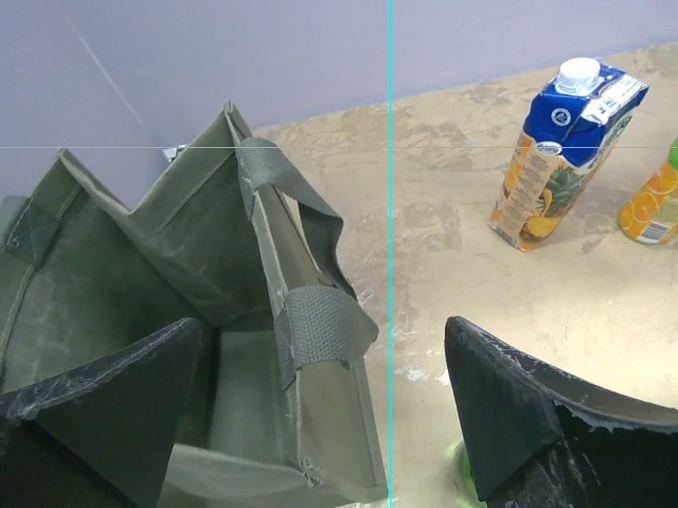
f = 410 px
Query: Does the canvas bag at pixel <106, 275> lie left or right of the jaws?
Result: left
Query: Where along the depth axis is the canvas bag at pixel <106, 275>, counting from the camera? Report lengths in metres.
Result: 0.347 m
